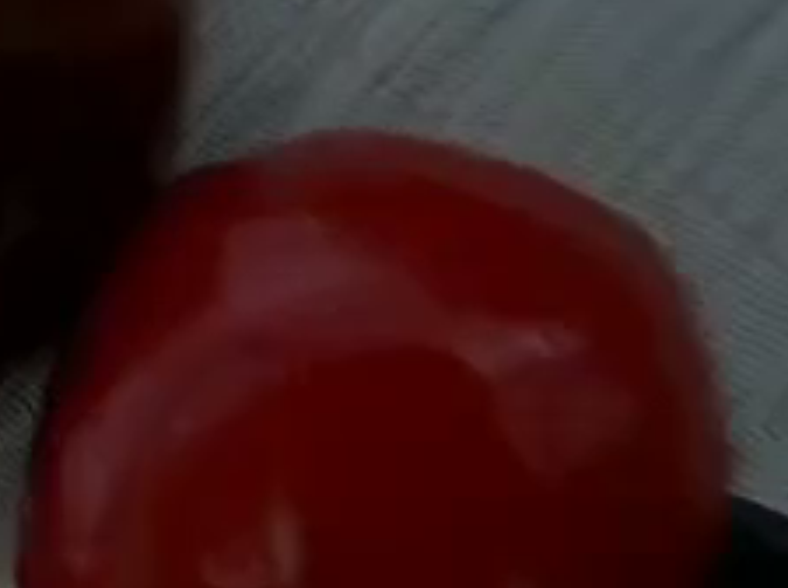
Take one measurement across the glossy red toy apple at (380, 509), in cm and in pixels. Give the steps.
Physical size ≈ 5.7 cm
Endpoints: (37, 441), (704, 574)
Size in the image = √((704 − 37)² + (574 − 441)²) = 680 px
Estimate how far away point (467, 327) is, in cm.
8.7
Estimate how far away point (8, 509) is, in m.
0.139
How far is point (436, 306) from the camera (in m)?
0.087
